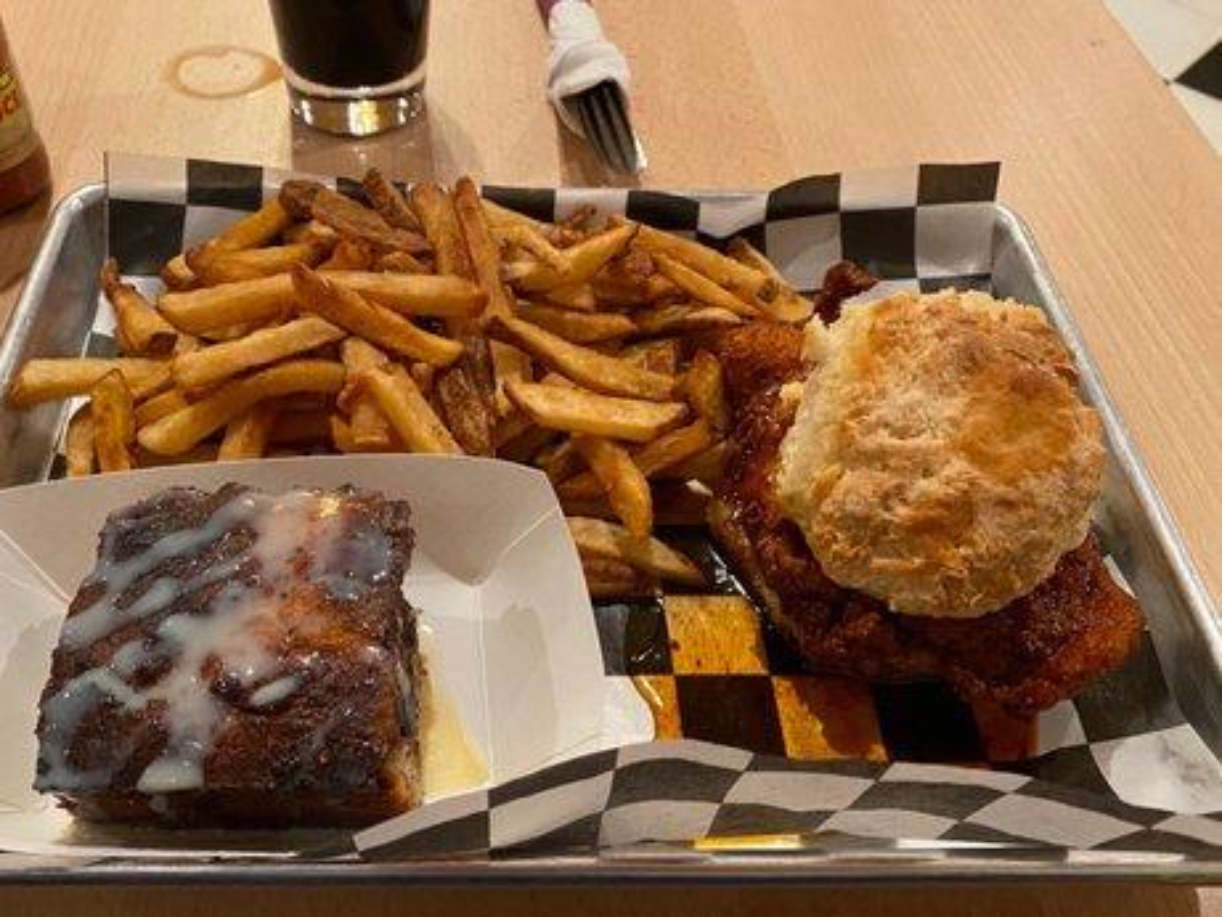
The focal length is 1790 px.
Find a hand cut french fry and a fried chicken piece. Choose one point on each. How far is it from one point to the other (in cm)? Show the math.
Hand cut french fry: pixel (239, 401), depth ≈ 52.5 cm
Fried chicken piece: pixel (868, 629), depth ≈ 48.6 cm
Gap in the image plane ≈ 18.9 cm
Depth gap = 52.5 − 48.6 = 3.9 cm
Distance = √(gap in the image plane² + depth gap²) = √(18.9² + 3.9²) = 19.3 cm
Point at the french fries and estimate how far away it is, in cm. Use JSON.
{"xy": [430, 353], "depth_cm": 52.6}
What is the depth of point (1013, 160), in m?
0.68
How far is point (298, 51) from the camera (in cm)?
65.6
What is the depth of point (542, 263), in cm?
54.2
